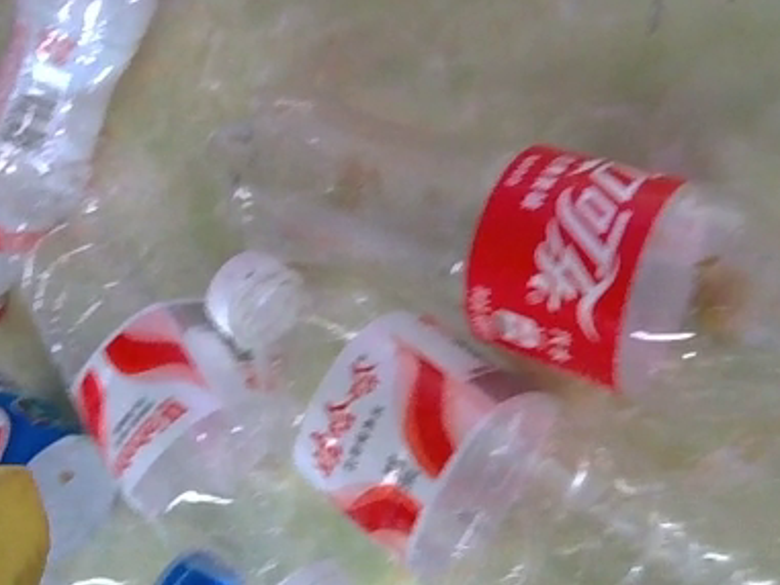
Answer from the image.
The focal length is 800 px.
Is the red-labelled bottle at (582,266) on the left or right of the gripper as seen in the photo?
Right.
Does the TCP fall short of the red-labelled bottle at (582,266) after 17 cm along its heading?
No.
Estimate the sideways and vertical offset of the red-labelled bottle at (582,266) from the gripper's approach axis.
3.8 cm right and 3.0 cm down.
